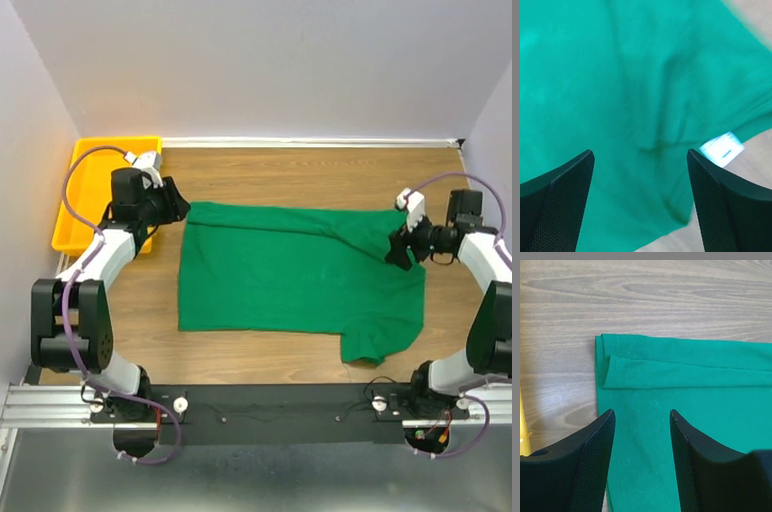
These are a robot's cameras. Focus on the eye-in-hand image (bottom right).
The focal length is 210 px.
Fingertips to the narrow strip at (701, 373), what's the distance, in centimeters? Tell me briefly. The gap from the gripper tips to the narrow strip at (701, 373) is around 19cm.
